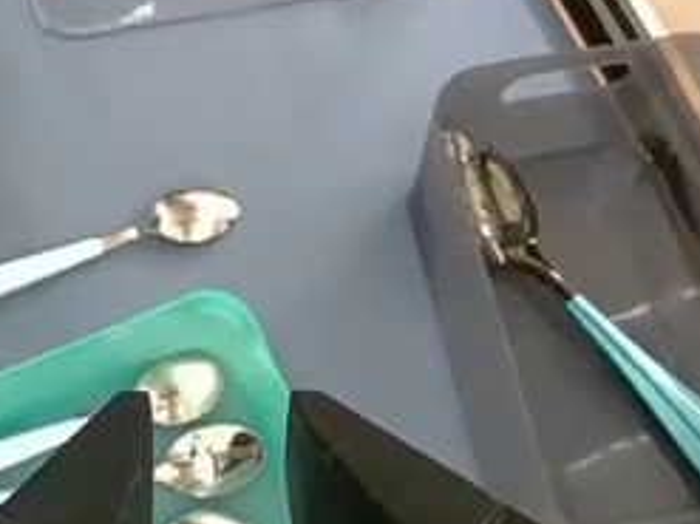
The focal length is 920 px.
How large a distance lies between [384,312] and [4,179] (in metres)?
0.192

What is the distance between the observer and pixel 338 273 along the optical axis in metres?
0.442

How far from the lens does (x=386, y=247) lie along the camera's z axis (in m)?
0.451

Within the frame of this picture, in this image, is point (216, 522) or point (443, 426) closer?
point (216, 522)

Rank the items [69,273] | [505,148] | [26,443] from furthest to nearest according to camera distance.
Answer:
[505,148] > [69,273] > [26,443]

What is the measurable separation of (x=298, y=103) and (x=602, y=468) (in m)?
0.218

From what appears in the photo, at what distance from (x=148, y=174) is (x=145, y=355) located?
3.97 inches

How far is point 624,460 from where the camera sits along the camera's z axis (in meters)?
0.429

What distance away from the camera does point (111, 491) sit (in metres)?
0.075

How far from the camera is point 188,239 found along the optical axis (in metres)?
0.428

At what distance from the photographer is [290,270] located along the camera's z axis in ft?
1.437

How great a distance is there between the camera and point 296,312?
43.1 centimetres

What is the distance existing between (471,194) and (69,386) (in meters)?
0.192

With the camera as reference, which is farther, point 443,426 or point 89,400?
point 443,426

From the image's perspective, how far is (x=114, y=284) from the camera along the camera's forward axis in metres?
0.420

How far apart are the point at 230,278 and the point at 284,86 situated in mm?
106

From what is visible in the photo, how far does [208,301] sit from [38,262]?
0.099 metres

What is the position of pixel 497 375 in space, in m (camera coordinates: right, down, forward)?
(0.055, 0.044, 0.376)

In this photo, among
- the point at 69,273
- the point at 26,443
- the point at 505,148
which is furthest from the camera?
the point at 505,148

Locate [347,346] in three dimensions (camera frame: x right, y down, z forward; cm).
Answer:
(-0.3, 3.9, 43.0)

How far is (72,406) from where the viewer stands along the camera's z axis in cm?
39.4

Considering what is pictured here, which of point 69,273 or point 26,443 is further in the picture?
point 69,273

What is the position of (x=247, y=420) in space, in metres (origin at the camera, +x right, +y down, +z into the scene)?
(-0.045, 0.070, 0.405)
